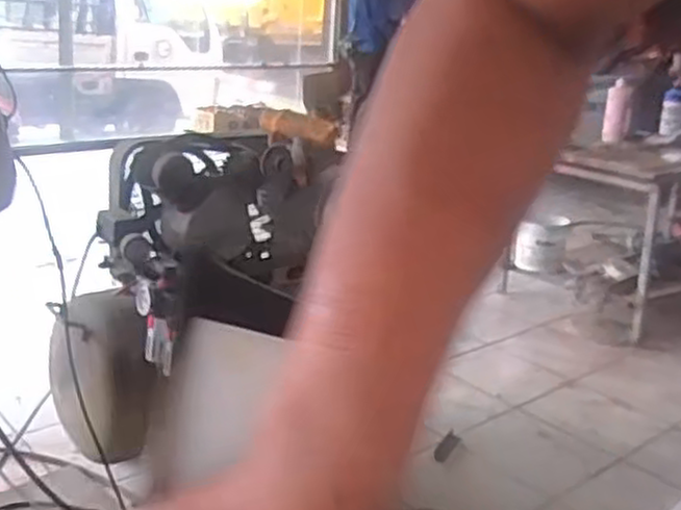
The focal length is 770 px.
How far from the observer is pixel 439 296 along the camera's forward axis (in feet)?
0.971

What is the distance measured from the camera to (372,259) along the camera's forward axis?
0.297 meters

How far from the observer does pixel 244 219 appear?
181.9 centimetres

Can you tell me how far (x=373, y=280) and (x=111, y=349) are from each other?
4.460 feet

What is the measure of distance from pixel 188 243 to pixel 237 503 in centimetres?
147.3

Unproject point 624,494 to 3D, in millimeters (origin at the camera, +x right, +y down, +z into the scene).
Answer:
(709, 599, 2166)

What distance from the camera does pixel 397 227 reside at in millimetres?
298

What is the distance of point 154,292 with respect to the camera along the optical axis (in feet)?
4.944

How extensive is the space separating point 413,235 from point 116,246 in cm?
146.2

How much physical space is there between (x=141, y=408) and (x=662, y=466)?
153.0 cm

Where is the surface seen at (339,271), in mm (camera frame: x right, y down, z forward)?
(-1, 6, 303)

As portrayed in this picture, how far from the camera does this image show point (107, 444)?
1.536 metres

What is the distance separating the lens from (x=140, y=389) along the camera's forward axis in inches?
61.52

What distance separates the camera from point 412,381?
290 mm

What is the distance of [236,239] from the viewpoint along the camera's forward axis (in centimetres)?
183.3

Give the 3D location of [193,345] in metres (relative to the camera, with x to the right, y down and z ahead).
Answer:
(-0.068, 0.041, 0.357)

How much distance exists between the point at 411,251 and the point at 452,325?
0.103 ft
